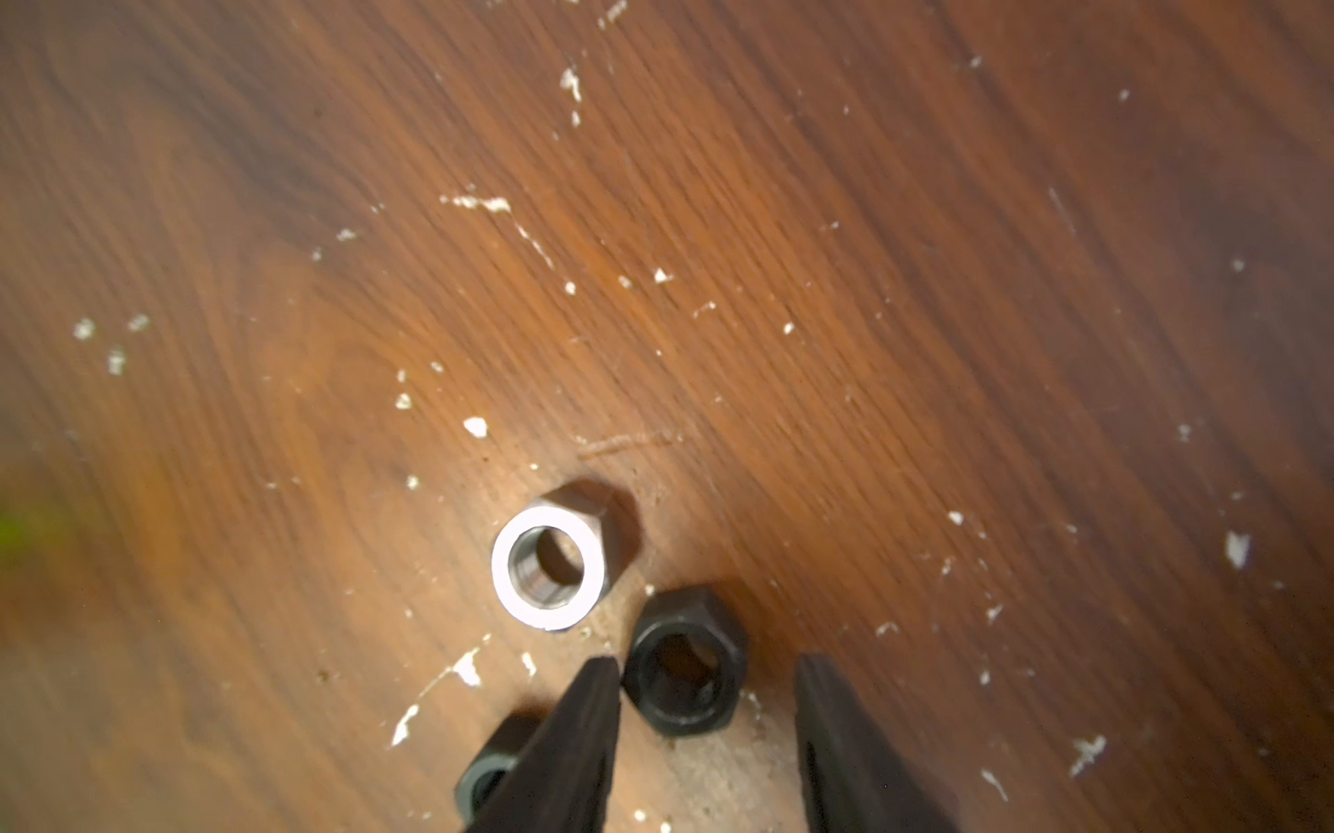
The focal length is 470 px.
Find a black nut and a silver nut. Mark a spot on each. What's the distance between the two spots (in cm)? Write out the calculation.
Black nut: at (686, 671), depth ≈ 10.4 cm
Silver nut: at (550, 567), depth ≈ 10.6 cm
Difference across the image ≈ 3.7 cm
Depth difference = 10.6 - 10.4 = 0.2 cm
Distance = sqrt(difference across the image^2 + depth difference^2) = sqrt(3.7^2 + 0.2^2) = 3.7 cm
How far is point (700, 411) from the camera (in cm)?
10.7
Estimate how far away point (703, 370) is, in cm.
10.7
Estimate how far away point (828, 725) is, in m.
0.074
